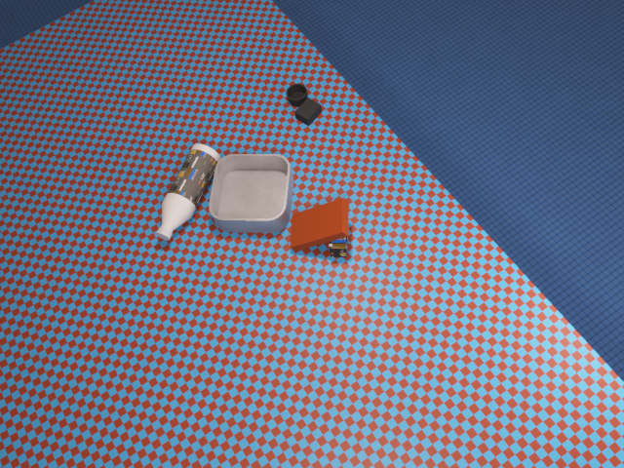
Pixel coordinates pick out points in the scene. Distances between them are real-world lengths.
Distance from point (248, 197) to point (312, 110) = 9.6 inches
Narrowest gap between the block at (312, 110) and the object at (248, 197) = 4.7 inches
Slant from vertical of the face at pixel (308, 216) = 60 deg
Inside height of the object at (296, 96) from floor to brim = 0.8 inches
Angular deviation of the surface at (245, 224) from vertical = 2 deg
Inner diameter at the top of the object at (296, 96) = 1.6 inches
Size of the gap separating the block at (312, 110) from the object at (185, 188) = 7.6 inches
